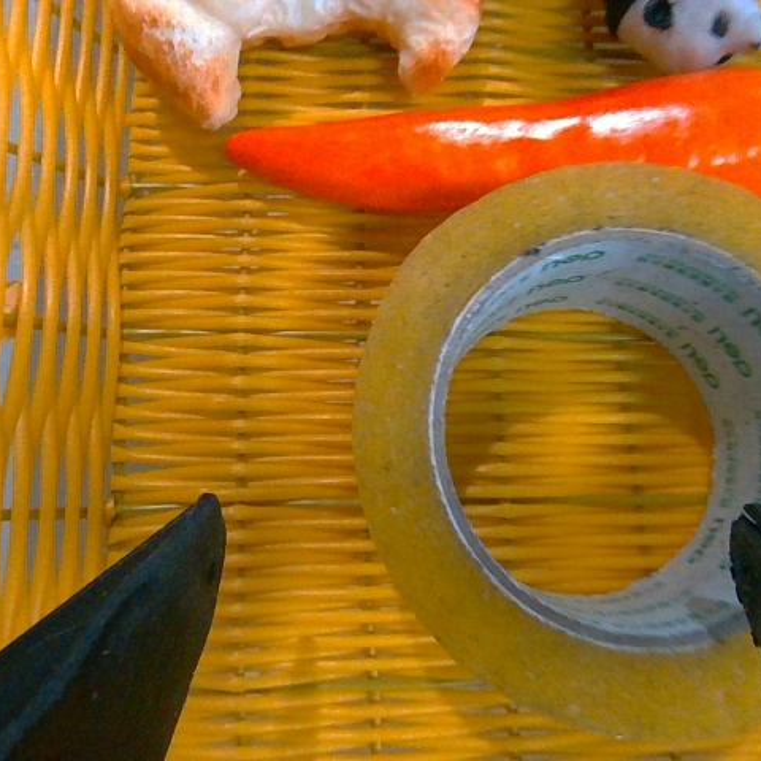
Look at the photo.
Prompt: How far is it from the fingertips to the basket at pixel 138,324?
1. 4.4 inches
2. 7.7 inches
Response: 1

